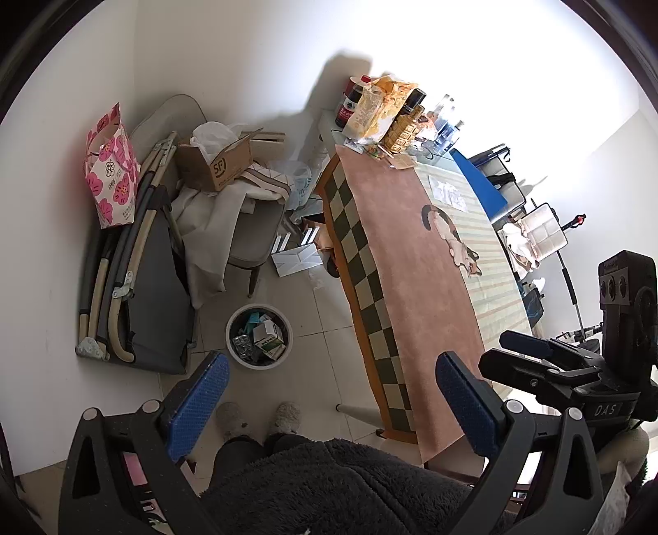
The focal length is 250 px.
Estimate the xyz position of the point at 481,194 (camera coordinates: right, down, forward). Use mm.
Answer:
(876, -491, 1233)

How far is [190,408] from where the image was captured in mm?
77

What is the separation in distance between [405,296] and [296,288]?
30.73 inches

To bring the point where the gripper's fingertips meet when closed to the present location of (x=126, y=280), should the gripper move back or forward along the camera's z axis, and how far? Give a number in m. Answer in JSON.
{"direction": "forward", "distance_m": 0.241}

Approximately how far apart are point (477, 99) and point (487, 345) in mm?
1101

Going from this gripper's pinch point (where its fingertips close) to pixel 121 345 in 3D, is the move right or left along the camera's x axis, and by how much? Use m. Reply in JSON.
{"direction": "left", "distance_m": 0.442}

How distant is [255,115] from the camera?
0.774 metres

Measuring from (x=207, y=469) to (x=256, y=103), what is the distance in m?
1.492

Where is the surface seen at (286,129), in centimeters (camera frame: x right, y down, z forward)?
(-18.4, -60.0, 88.4)

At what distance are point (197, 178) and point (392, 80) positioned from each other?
25.85 inches

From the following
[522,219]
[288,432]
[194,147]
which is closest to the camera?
[194,147]

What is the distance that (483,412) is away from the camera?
0.231 ft

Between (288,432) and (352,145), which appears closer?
(352,145)

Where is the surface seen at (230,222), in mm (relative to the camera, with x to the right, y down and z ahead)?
(-303, -165, 699)

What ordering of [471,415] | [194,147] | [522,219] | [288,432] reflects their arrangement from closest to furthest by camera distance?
[471,415] → [194,147] → [288,432] → [522,219]

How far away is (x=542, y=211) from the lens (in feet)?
4.945

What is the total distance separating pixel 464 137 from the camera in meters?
1.101

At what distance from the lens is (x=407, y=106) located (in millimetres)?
709

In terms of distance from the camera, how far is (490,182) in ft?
3.860

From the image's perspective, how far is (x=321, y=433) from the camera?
103.8 centimetres

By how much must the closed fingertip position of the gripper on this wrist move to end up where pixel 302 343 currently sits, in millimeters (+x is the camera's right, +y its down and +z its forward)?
(-139, 283, 1059)

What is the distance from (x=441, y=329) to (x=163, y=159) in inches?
34.01

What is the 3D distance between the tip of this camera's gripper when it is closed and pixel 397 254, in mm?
548

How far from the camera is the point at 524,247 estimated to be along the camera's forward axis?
1560mm

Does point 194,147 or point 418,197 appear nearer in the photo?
point 194,147

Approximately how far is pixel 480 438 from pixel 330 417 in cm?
118.7

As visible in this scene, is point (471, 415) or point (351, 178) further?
point (351, 178)
